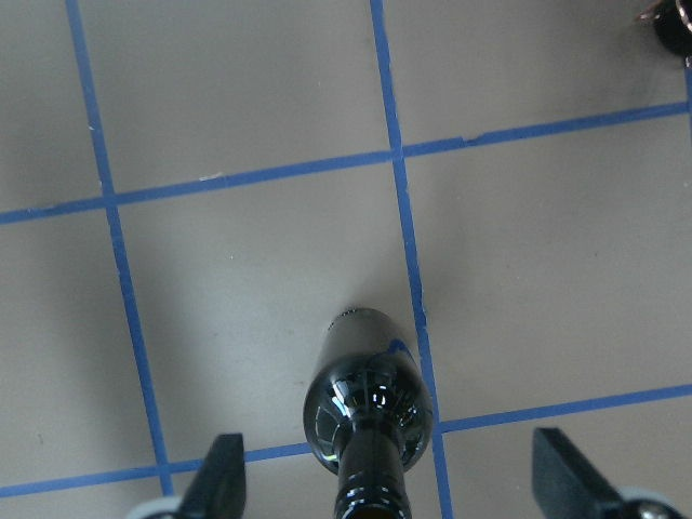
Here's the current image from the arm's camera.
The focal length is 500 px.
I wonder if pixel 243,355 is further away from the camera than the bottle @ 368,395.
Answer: yes
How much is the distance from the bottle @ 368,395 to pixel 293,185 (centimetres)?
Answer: 21.1cm
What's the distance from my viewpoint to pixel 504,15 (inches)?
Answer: 15.6in
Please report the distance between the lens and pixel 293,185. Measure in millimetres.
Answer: 411mm
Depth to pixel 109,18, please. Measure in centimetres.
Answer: 39.8cm
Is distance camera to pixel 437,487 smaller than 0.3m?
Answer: no
